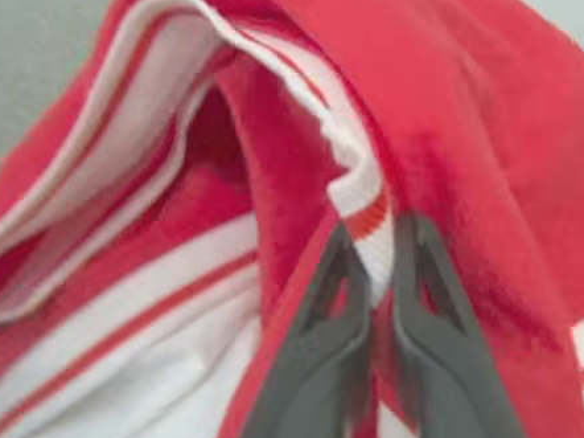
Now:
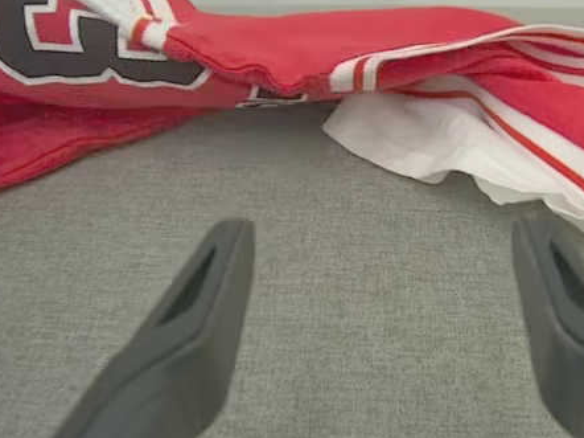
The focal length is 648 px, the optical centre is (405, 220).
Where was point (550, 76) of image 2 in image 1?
moved
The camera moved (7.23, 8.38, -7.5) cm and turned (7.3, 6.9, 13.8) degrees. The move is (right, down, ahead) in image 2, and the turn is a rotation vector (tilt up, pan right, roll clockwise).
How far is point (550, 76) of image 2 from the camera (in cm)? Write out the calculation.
Same point in image 1: it moved, so can't triangulate
Depth ≈ 25.6 cm
